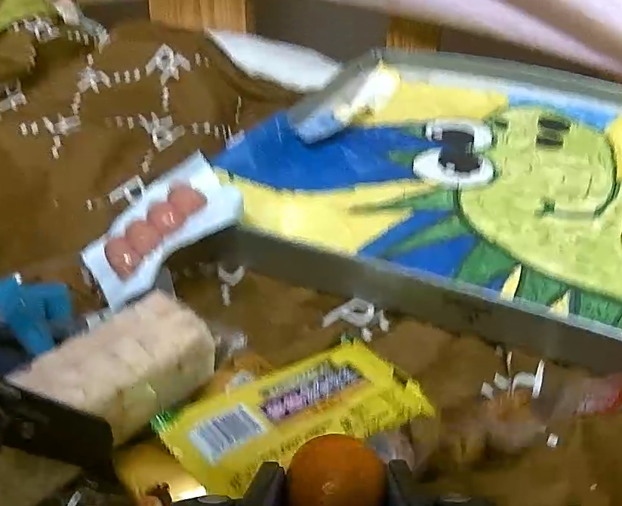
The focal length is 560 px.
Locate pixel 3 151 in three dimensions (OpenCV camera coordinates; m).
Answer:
(-0.221, -0.080, 0.362)

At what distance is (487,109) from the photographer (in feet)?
1.38

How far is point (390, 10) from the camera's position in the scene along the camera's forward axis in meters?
0.45

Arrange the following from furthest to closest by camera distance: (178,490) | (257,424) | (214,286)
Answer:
(214,286) → (257,424) → (178,490)

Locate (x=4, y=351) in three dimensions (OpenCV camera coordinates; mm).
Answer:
(-160, 46, 261)

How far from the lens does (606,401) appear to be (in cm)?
21.5

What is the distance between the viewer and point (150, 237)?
0.951ft

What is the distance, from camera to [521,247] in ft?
0.98

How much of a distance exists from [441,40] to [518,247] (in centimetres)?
25.1

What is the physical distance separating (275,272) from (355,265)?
56 millimetres

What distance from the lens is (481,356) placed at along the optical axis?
0.835 feet

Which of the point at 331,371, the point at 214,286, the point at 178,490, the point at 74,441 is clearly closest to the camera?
the point at 74,441

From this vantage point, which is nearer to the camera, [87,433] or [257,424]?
[87,433]

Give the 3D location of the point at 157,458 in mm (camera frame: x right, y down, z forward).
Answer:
(-59, 76, 198)

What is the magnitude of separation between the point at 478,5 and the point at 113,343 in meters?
0.37

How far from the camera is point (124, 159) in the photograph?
397mm

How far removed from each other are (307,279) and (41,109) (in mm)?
283

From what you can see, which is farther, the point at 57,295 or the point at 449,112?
the point at 449,112

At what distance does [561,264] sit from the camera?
28.4cm

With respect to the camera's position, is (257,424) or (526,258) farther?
(526,258)

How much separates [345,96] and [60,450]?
1.163 ft

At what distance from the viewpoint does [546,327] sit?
228 mm

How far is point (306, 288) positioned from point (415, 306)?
2.55 inches
